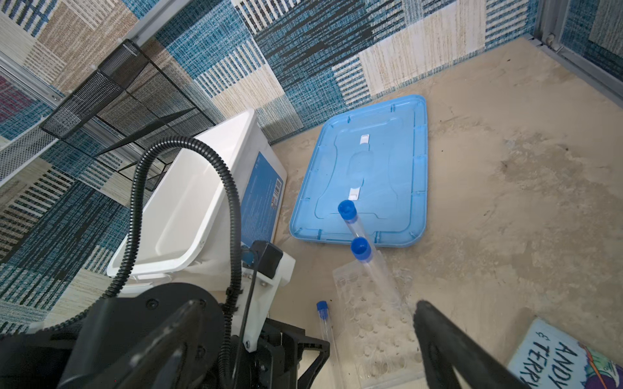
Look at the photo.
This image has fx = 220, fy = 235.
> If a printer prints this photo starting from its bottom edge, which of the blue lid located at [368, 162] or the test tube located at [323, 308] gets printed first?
the test tube
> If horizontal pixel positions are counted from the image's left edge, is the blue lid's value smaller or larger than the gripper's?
larger
